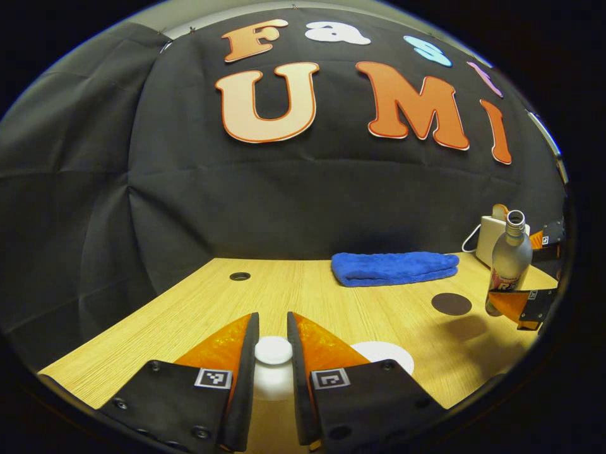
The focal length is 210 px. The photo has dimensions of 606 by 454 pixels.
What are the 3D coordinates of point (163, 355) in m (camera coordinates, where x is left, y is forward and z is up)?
(0.181, 0.173, -0.204)

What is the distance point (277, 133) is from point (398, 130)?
0.355 meters

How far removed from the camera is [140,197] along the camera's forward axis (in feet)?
1.677

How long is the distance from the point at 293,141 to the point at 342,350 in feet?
1.837

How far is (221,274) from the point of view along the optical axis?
518 millimetres

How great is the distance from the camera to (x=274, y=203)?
59.1 cm

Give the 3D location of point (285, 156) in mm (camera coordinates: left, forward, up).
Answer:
(45, 540, 229)

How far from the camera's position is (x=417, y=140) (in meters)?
0.486

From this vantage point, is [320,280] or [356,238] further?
[356,238]

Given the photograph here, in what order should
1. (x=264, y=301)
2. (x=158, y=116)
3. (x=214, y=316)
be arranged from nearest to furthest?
(x=214, y=316) < (x=264, y=301) < (x=158, y=116)

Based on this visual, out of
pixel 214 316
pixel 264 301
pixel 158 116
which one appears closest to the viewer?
pixel 214 316

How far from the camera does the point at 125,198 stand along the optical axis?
466 millimetres

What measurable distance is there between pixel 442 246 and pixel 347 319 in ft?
1.705

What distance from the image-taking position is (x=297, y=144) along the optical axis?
52.8cm

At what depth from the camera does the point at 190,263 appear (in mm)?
631

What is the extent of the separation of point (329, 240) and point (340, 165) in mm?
259

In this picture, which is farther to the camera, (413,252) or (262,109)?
(413,252)

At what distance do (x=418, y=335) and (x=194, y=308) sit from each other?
0.413 meters

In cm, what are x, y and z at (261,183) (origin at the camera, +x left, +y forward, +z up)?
(12.0, 57.0, 14.5)

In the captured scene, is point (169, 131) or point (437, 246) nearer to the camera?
point (169, 131)

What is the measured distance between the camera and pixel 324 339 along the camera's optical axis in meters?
0.104

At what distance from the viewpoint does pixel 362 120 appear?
489 mm

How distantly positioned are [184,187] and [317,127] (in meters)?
0.461
